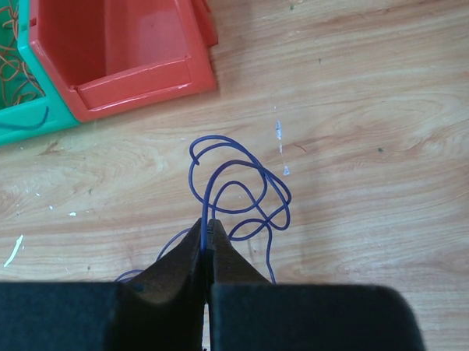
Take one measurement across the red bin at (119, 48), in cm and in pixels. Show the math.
True span: about 12.4 cm
Edge pixels: (40, 61), (209, 61)
Span in the image = 209 - 40 = 169 px
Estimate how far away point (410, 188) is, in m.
0.216
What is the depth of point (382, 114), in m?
0.230
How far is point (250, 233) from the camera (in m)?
0.243
